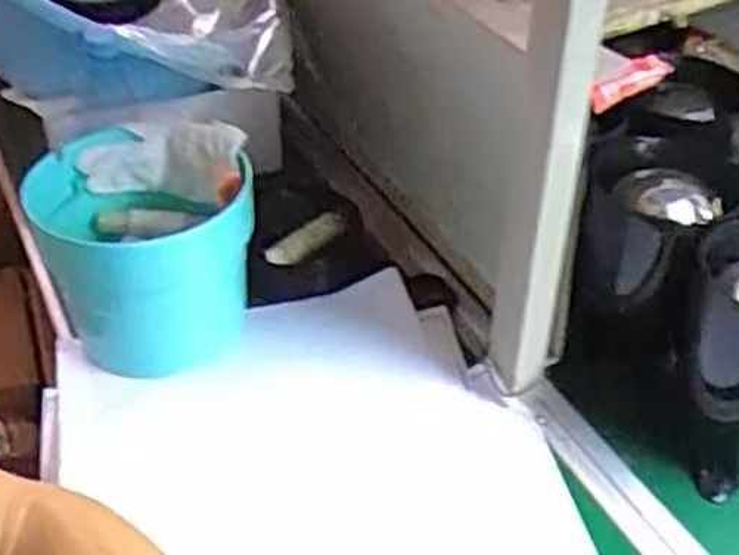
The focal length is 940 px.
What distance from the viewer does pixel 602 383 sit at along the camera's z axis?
0.81 meters

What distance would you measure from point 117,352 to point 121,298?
2.94 inches

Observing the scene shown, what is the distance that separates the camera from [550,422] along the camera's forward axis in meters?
0.80

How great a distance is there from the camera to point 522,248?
45.06 inches

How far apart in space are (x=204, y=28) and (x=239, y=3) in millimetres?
84

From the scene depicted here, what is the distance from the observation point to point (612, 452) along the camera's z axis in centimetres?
78.1

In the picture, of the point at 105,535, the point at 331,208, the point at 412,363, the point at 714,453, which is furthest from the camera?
the point at 331,208

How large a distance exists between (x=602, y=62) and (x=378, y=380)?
361 mm

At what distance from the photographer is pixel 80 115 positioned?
98.1cm

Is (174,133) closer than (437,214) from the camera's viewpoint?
Yes

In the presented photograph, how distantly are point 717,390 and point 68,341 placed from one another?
1.905ft

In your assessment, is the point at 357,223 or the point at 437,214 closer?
the point at 357,223

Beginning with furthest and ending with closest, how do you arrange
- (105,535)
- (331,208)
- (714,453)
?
1. (331,208)
2. (714,453)
3. (105,535)

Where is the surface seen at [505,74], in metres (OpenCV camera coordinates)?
(0.121, -0.181, 0.841)

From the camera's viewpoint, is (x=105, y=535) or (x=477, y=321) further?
(x=477, y=321)

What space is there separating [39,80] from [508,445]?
60.4 cm

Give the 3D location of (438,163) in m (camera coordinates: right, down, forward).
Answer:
(0.083, -0.137, 1.130)

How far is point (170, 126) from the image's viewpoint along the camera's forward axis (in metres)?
0.90

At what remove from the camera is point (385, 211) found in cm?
108.2

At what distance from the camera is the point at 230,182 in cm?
85.7

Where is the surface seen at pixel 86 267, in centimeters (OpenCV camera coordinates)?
(-23.6, -0.8, 78.8)

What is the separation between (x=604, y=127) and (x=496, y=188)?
22.9 centimetres

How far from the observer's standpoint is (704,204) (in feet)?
2.61
